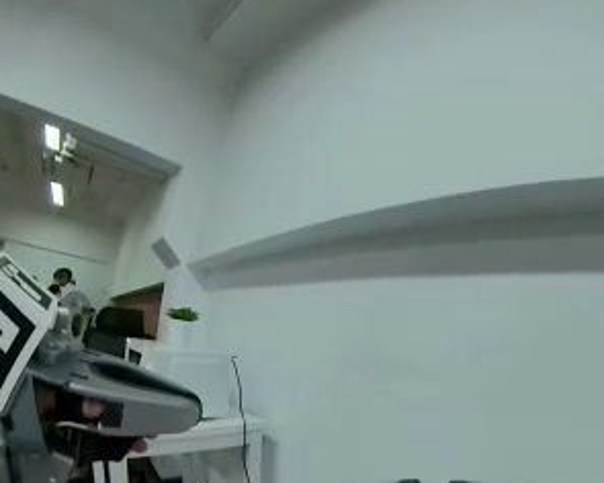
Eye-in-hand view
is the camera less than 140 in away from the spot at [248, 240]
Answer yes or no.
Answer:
Yes
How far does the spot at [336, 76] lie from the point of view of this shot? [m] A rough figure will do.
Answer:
Roughly 1.38 m from the viewpoint.
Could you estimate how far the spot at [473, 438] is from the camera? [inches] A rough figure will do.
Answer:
About 22 in from the camera.
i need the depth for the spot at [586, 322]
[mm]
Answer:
Around 445 mm.
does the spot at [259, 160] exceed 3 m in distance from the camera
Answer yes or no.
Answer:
No
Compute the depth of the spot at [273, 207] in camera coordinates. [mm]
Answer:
It's roughly 1365 mm from the lens.
